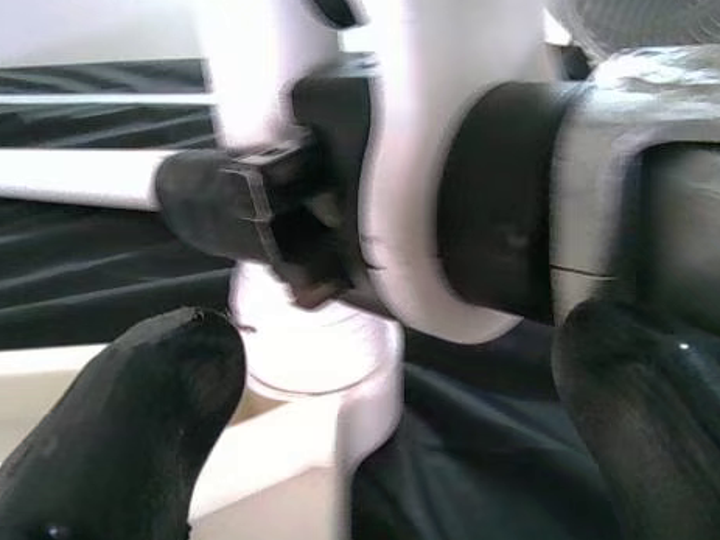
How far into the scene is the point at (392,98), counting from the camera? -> About 106 mm
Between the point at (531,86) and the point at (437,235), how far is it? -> About 29 mm
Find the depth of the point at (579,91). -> About 100 mm
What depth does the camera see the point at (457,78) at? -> About 106 mm
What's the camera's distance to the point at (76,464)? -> About 61 mm
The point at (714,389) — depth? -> About 65 mm
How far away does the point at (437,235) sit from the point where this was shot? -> About 112 mm
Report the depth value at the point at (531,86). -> About 106 mm
